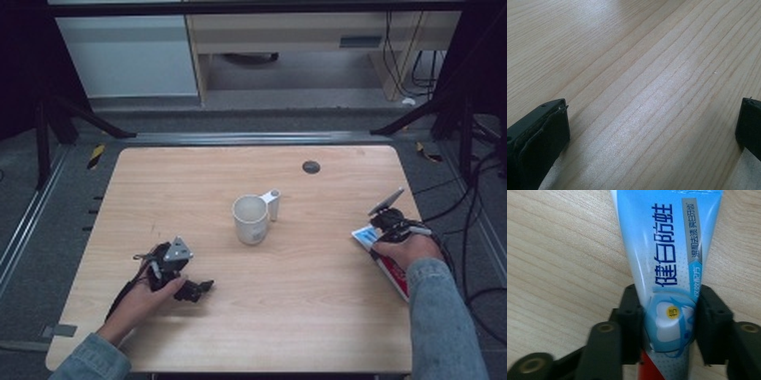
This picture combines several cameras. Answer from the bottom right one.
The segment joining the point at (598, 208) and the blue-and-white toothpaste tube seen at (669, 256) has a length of 6.3 cm.
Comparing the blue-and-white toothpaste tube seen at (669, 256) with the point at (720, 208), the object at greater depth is the point at (720, 208).
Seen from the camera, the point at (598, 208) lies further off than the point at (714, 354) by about 4.1 cm.
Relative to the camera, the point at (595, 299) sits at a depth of 11.8 cm.
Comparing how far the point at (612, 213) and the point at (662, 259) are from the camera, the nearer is the point at (662, 259).
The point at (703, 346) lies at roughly 7.6 cm from the camera.
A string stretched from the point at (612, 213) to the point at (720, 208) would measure 6.5 cm.
